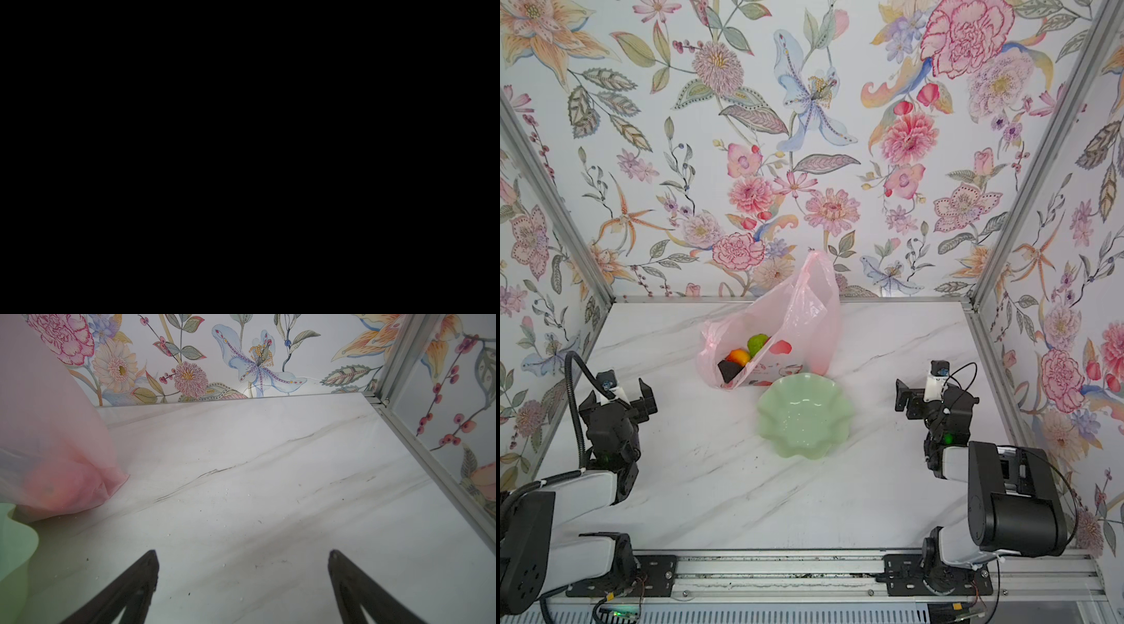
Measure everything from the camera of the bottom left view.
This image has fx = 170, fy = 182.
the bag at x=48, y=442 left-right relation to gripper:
Left.
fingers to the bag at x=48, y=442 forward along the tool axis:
5 in.
